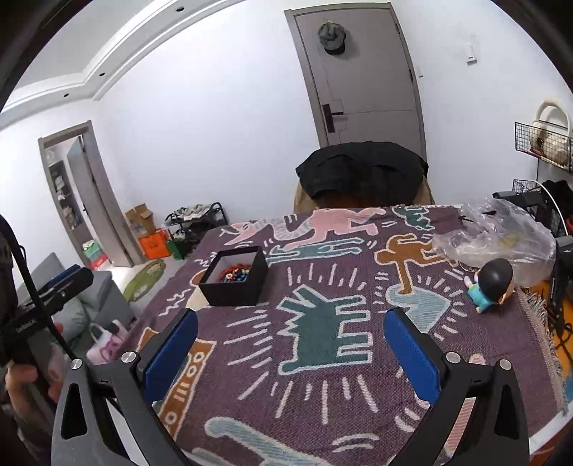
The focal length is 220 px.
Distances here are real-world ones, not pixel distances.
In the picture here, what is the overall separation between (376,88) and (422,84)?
372mm

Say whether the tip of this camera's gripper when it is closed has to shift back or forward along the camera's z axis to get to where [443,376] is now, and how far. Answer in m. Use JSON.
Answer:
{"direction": "back", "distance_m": 0.076}

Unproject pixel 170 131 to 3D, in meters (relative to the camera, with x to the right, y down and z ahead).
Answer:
(-1.152, -1.113, 1.696)

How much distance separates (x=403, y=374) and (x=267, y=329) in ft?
0.716

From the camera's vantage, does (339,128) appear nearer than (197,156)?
Yes

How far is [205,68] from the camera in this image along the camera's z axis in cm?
133.5

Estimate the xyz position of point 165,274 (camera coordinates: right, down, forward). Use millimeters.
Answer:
(-1327, 290, 2091)

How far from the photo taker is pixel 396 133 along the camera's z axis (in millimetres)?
1442

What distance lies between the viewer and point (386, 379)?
219 millimetres

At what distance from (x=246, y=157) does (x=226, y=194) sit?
1.362 feet

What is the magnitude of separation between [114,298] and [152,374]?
5.663 feet

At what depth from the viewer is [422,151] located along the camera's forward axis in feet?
4.782

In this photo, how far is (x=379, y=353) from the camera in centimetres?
25.4

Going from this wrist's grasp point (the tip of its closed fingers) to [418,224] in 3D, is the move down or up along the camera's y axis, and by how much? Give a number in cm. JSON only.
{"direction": "up", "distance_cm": 9.2}

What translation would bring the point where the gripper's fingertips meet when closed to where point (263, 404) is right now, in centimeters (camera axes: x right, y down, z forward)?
(-3.4, 16.4, 9.9)

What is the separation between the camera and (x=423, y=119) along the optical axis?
1303 mm

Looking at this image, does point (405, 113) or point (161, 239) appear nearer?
point (405, 113)

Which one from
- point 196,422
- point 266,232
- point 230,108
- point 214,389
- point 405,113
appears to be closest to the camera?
point 196,422

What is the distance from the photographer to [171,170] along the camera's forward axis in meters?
1.926

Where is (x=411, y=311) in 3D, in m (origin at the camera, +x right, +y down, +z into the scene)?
(0.189, 0.100, 0.295)

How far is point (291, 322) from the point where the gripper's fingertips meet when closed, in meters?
0.229

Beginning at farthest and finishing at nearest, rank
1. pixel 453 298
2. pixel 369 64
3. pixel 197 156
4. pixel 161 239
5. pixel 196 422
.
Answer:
1. pixel 161 239
2. pixel 197 156
3. pixel 369 64
4. pixel 453 298
5. pixel 196 422

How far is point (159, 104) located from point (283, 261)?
2163 mm

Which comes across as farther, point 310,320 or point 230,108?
point 230,108

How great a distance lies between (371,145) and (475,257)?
0.632m

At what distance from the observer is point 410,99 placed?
4.102 feet

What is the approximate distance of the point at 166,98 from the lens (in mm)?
1506
